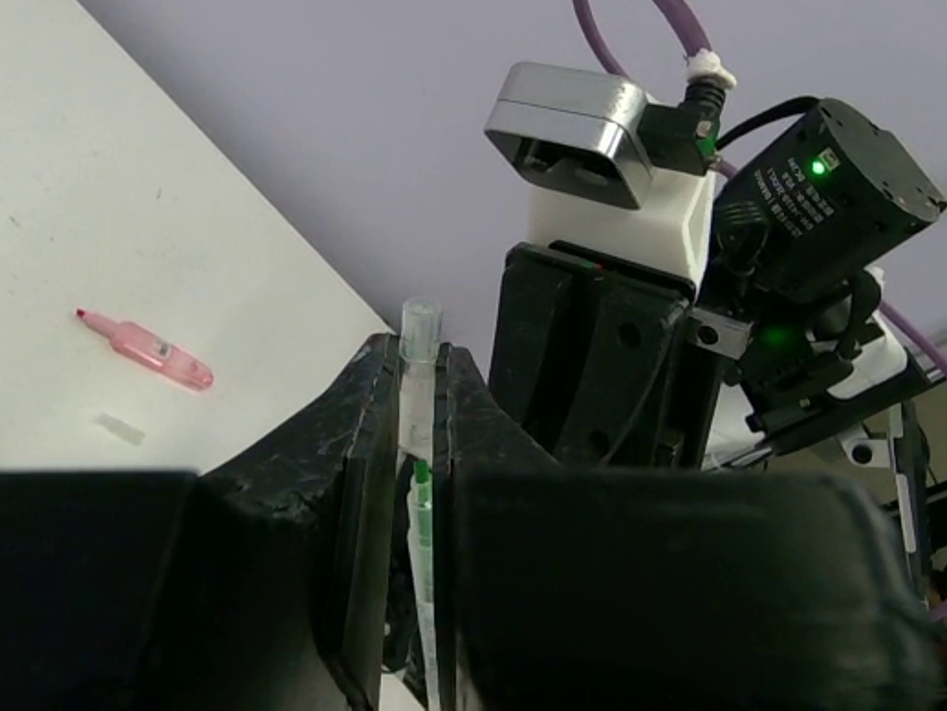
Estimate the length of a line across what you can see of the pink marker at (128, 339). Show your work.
Physical span ≈ 11.7 cm
Edges: (75, 313), (211, 381)
Span in pixels = √((211 − 75)² + (381 − 313)²) = 152 px
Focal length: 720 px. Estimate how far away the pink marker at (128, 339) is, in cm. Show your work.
Depth = focal length × physical span ÷ span in pixels = 720 × 11.7 ÷ 152 = 55.4 cm
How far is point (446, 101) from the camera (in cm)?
75.4
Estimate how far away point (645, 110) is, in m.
0.196
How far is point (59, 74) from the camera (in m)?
0.675
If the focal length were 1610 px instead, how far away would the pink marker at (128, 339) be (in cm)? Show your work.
Depth = focal length × physical span ÷ span in pixels = 1610 × 11.7 ÷ 152 = 123.9 cm
